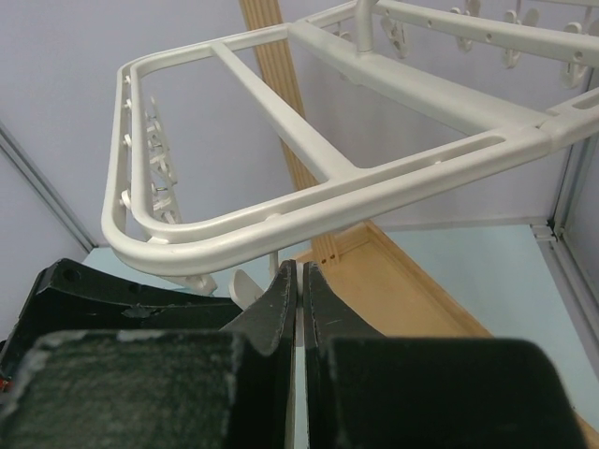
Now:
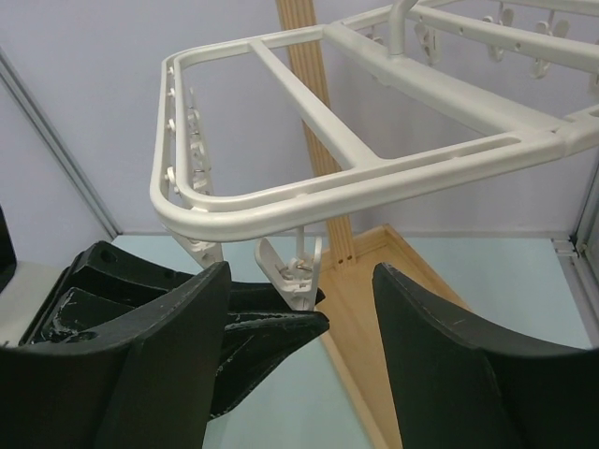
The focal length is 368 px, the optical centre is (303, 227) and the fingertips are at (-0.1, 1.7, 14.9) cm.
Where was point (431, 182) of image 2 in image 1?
[415, 191]
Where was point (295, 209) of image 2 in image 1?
[266, 233]
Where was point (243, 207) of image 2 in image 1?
[209, 234]
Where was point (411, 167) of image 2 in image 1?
[392, 177]
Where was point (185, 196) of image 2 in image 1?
[142, 225]
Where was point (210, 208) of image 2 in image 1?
[171, 238]
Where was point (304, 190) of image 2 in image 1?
[276, 210]
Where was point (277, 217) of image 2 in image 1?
[246, 244]
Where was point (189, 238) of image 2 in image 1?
[149, 273]
